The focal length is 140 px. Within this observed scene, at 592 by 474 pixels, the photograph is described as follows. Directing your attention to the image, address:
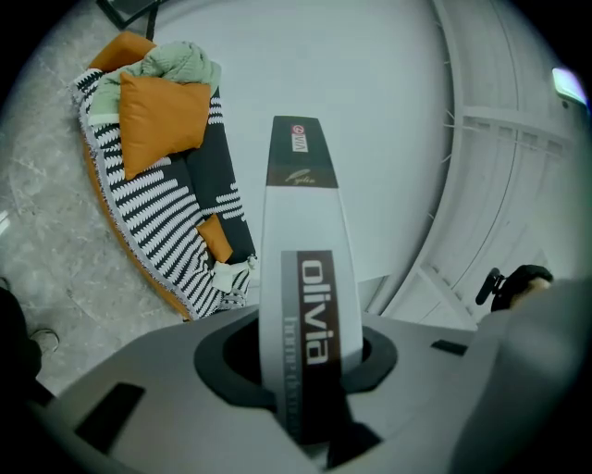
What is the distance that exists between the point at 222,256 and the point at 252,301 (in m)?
0.750

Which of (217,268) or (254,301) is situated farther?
(254,301)

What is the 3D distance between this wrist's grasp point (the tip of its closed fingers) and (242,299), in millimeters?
1127

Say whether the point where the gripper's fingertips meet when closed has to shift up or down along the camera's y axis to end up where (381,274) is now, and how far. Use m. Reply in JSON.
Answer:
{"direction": "down", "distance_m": 0.505}

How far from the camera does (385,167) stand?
3.284 feet

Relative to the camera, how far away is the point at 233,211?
1.008 m

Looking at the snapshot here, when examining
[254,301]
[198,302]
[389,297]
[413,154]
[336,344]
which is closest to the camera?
[336,344]

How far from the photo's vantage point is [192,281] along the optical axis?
714 mm

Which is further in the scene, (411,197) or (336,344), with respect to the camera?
(411,197)

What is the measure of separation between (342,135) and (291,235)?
3.610 feet

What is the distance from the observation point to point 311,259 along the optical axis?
0.079m

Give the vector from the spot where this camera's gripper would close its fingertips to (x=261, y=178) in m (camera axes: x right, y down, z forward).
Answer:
(-0.272, -0.476, 0.854)

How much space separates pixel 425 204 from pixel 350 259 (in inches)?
72.87

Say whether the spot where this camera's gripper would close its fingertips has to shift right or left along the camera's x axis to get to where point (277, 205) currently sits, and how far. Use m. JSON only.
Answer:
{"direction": "left", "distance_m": 0.021}

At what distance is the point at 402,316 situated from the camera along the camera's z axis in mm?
1959

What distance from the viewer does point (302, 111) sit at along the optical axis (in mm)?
737

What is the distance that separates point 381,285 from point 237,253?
242.9 cm

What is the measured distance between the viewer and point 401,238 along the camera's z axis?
1459 mm

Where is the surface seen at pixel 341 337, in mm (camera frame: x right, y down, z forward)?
(24, 55, 64)

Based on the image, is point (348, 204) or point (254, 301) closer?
point (348, 204)

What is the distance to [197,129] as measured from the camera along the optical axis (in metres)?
0.527

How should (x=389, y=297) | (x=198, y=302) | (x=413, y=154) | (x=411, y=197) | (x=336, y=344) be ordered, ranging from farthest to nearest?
(x=389, y=297)
(x=411, y=197)
(x=413, y=154)
(x=198, y=302)
(x=336, y=344)

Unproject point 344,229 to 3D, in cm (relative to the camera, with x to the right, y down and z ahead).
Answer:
(3.0, -0.4, 8.6)

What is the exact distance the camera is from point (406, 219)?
1318 millimetres

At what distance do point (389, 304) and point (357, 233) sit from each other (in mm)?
1940

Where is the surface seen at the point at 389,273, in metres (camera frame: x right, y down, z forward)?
(1.376, 0.565, 1.815)

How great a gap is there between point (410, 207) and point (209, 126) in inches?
74.65
